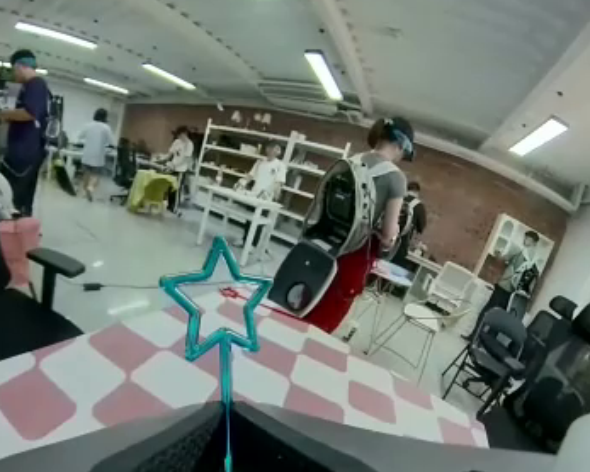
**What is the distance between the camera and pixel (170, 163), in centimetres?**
~381.7 cm.

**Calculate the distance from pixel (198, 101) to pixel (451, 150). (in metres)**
~4.852 m.

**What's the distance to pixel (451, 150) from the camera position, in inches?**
~161.0 in.

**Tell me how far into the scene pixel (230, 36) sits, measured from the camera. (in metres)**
~3.214 m.

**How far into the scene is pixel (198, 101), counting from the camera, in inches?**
~198.1 in.

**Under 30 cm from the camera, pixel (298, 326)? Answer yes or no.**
No.

